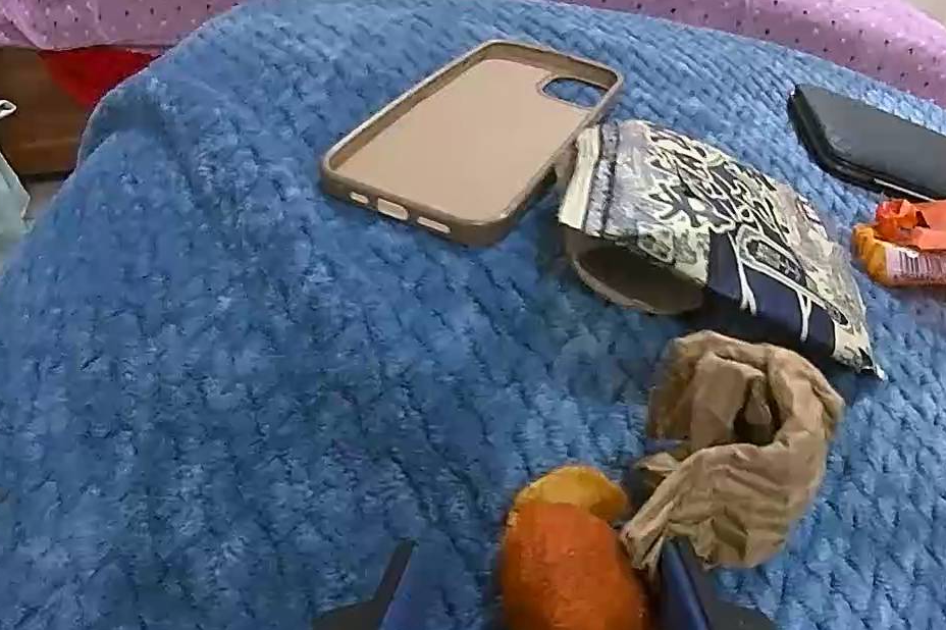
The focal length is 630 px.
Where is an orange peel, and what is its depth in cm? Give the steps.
Location: (578, 595)
Opposite edges: (498, 589), (630, 559)
Apparent size = sqrt((630 - 498)**2 + (589 - 559)**2) = 135 px
Physical size ~ 2.6 cm
Distance from the camera = focal length * physical size / apparent size = 630 * 2.6 / 135 = 12.1 cm
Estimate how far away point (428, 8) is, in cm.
31.6
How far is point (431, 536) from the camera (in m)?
0.136
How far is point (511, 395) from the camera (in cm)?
16.2
